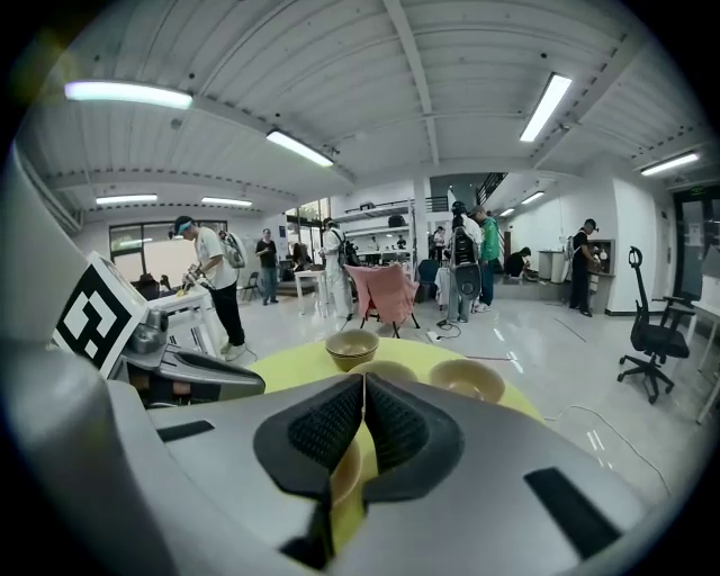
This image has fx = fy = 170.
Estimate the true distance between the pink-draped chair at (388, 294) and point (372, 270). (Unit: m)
approx 0.281 m
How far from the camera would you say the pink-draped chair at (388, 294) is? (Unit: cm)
The depth is 163.5 cm.
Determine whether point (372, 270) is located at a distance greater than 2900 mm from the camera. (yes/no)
no
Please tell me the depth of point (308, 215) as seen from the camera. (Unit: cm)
Somewhere near 517.1 cm.
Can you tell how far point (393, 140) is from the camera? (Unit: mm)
Its depth is about 2294 mm.
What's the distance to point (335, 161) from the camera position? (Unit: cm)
Depth: 290.3 cm.
